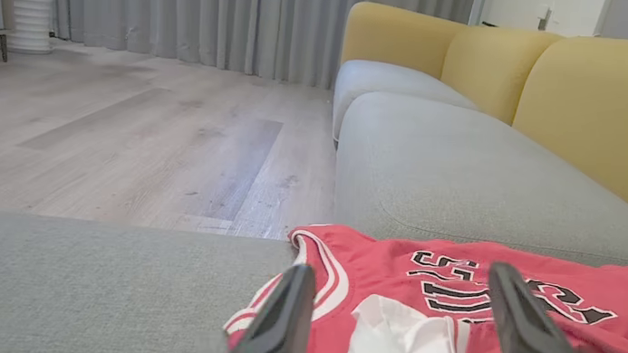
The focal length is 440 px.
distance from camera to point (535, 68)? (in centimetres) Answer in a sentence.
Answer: From where the picture was taken, point (535, 68) is about 151.2 centimetres away.
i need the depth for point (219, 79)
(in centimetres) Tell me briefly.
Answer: From the lens, point (219, 79) is about 322.0 centimetres away.
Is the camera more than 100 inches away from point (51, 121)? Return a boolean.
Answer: False
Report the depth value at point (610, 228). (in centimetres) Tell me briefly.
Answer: Along the camera's viewing axis, point (610, 228) is 61.5 centimetres out.
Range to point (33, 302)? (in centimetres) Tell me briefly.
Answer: Looking through the camera, point (33, 302) is about 28.0 centimetres away.
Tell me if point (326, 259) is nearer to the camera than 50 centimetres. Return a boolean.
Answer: True
